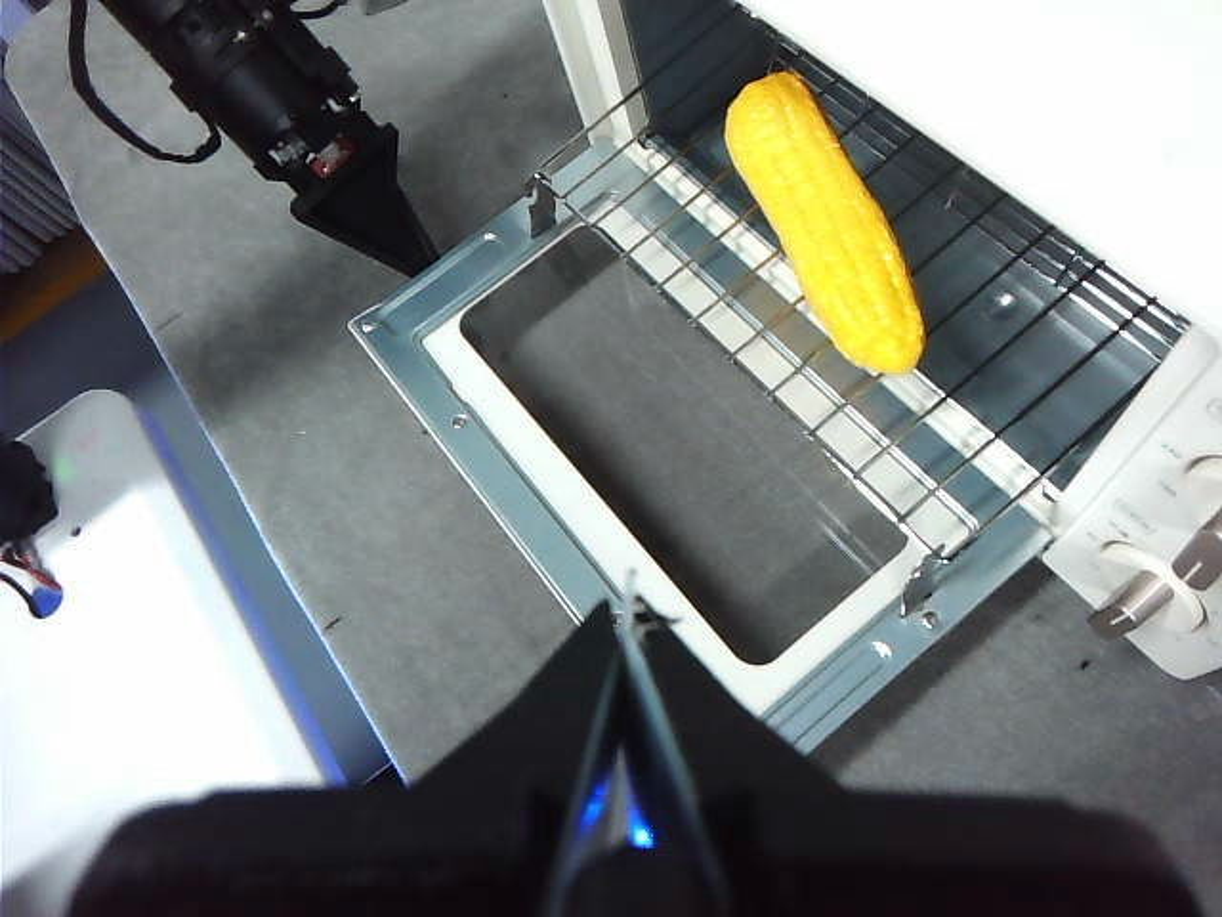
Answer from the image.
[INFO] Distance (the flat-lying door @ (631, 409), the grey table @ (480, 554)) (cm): 10.3
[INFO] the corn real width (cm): 4.0
